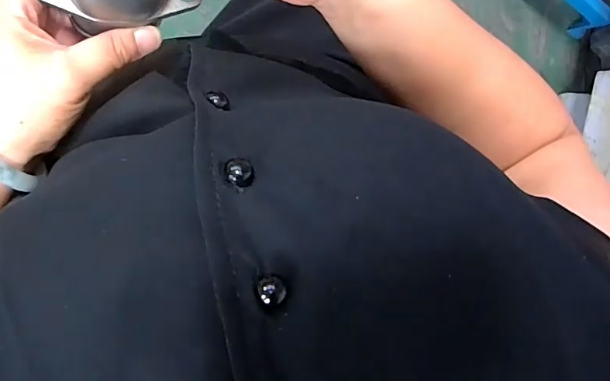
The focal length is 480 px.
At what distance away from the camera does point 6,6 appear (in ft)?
0.605

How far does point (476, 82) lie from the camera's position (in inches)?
9.85

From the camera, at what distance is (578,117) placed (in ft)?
3.586

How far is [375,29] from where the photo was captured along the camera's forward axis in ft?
0.736

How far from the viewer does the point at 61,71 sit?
0.197m

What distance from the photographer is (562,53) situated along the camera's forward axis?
112.6 centimetres

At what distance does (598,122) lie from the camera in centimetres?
89.5
